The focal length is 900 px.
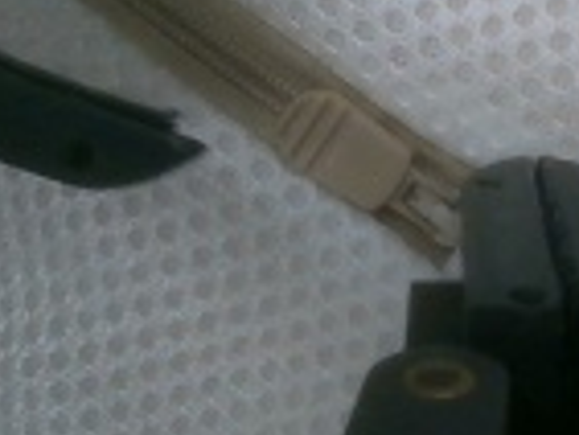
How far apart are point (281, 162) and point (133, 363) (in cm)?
3.0

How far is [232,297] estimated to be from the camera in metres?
0.116

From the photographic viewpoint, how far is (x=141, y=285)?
12.3 cm

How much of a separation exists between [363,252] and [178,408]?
0.029 m

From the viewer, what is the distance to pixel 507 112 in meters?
0.106

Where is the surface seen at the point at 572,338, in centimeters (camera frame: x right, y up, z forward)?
(2.2, -0.9, 6.6)

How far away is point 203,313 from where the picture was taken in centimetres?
11.7

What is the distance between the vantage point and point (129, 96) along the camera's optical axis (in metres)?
0.124

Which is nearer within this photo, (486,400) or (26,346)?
(486,400)

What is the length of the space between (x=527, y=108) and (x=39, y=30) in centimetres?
6.8

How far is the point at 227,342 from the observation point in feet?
0.360

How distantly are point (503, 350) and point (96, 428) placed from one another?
6.4cm

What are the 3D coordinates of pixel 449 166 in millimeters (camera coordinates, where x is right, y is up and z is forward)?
(20, 6, 108)

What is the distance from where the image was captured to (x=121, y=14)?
12.4 cm

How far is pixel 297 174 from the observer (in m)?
0.114

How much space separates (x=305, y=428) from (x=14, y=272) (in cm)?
4.8

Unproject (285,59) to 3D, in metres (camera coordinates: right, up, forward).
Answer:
(0.000, 0.020, 0.116)

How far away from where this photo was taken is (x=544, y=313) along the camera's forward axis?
0.214 feet

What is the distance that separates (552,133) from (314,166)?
30 millimetres
